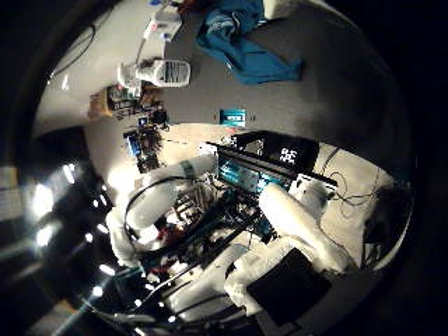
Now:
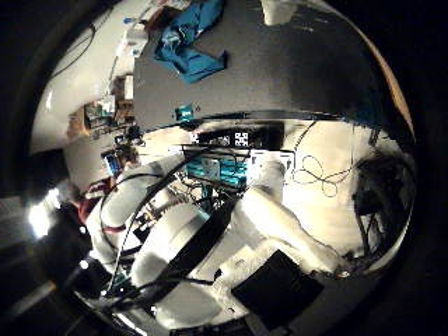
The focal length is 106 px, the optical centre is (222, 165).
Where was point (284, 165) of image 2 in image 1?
[326, 197]
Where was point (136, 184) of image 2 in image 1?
[167, 188]
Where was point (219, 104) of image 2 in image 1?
[283, 121]
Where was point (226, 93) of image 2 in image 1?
[294, 111]
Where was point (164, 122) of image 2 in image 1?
[203, 121]
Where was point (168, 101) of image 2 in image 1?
[213, 99]
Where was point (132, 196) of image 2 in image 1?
[162, 201]
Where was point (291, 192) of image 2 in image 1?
hidden
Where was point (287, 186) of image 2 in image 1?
hidden
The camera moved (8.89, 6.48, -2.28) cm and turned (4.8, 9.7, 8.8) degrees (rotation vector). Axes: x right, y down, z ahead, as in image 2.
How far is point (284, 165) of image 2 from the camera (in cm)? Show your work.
In image 1: (326, 197)
Lens distortion: too large to triangulate
Estimated depth ~ 28.0 cm
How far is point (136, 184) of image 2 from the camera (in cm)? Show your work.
In image 1: (167, 188)
Lens distortion: too large to triangulate
Estimated depth ~ 30.4 cm
